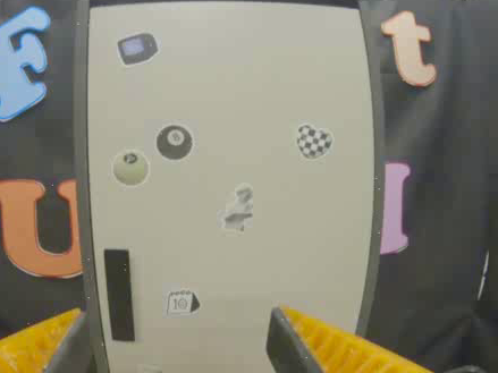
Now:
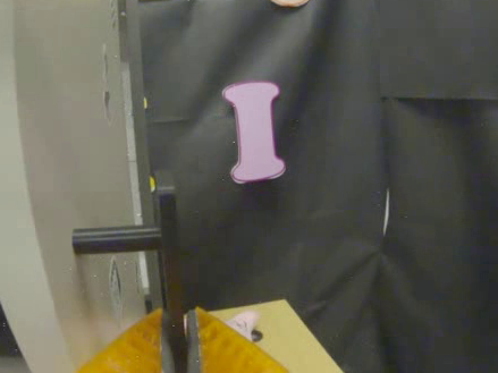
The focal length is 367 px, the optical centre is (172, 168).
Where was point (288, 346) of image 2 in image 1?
out of view
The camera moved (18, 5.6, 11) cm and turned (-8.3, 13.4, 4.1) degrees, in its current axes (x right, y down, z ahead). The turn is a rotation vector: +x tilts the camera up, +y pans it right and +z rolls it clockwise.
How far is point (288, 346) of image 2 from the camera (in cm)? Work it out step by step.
In image 1: out of view, so can't triangulate
Depth by eye ≈ 72.2 cm
